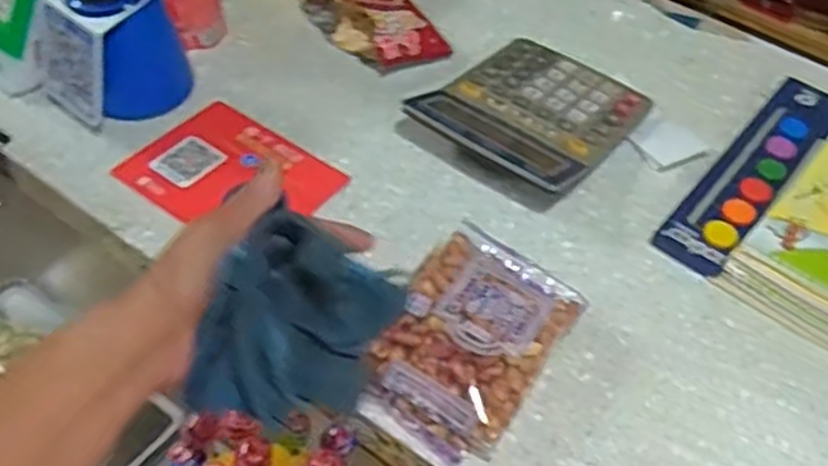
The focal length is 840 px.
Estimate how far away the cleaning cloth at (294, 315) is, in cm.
43.5
